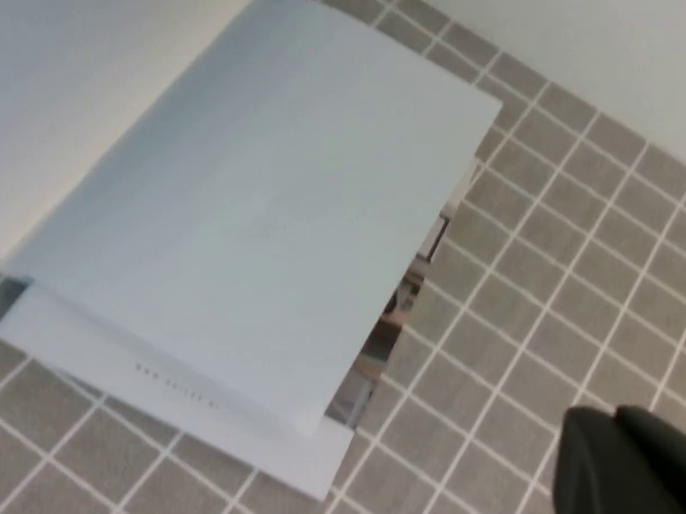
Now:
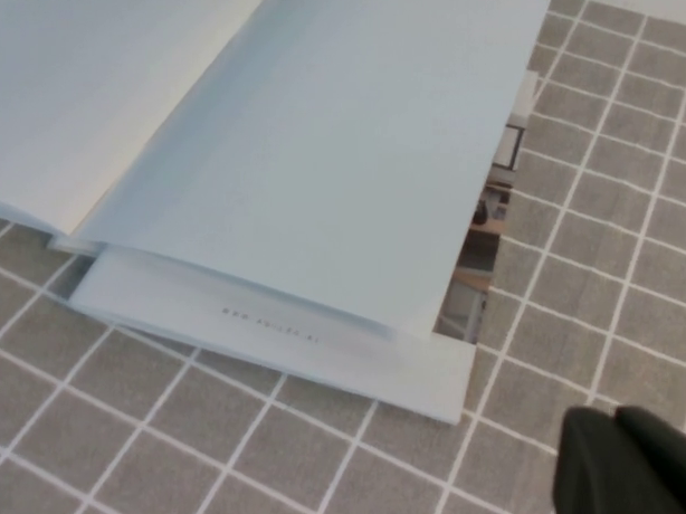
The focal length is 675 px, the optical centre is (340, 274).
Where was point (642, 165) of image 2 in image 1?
[544, 276]
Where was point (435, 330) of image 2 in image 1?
[324, 414]
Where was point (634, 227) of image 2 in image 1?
[518, 337]
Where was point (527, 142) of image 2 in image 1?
[450, 232]
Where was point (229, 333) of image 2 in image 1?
[141, 386]
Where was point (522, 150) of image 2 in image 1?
[443, 240]
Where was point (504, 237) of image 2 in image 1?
[405, 328]
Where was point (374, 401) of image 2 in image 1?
[255, 469]
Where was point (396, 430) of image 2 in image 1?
[268, 498]
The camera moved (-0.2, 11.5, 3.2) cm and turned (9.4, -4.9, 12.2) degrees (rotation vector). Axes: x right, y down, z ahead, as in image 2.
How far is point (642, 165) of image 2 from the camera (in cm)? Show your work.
Same point in image 1: (544, 276)
Lens distortion: small
With the camera's turn undone = (544, 276) rotated by (-9.4, 4.9, -12.2) degrees = (618, 337)
Disparity in y = 337 − 165 = 172 px
Pixels from centre = 337 − 274 = 63 px
Depth = (focal length × move down − pixels from centre × move ahead) / disparity = (675 × 11.5 − 63 × 3.2) / 172 = (7762.5 − 201.6) / 172 = 7560.9 / 172 = 44.0 cm
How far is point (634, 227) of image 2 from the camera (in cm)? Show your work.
Same point in image 1: (518, 337)
Lens distortion: small
With the camera's turn undone = (518, 337) rotated by (-9.4, 4.9, -12.2) degrees = (608, 406)
Disparity in y = 406 − 227 = 179 px
Pixels from centre = 406 − 274 = 132 px
Depth = (focal length × move down − pixels from centre × move ahead) / disparity = (675 × 11.5 − 132 × 3.2) / 179 = (7762.5 − 422.4) / 179 = 7340.1 / 179 = 41.0 cm
